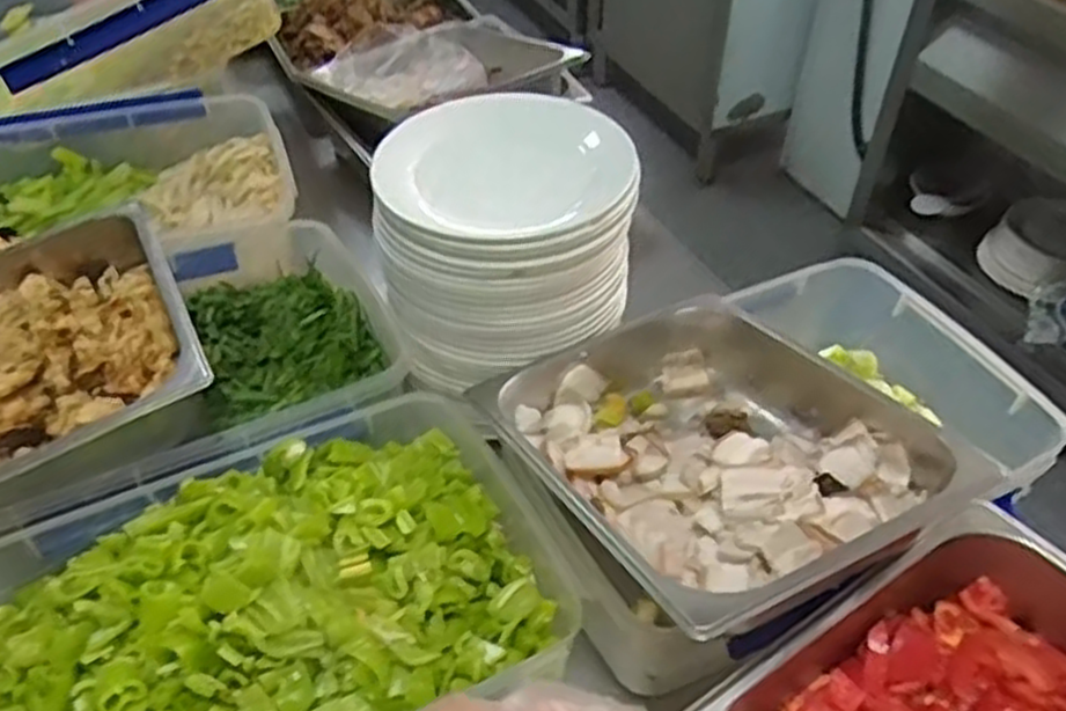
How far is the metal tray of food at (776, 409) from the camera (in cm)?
75.3
